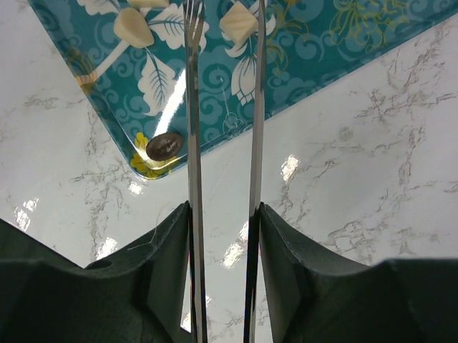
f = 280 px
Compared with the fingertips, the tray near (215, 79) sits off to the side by 0.8 cm left.
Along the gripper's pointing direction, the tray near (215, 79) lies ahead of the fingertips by 15.2 cm.
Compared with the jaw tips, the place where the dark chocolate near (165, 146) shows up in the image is higher.
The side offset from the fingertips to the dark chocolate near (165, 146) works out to 5.5 cm left.
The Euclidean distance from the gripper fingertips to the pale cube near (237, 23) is 16.8 cm.
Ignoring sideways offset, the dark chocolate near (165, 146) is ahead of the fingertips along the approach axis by 10.5 cm.
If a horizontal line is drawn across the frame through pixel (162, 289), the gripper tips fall above it.
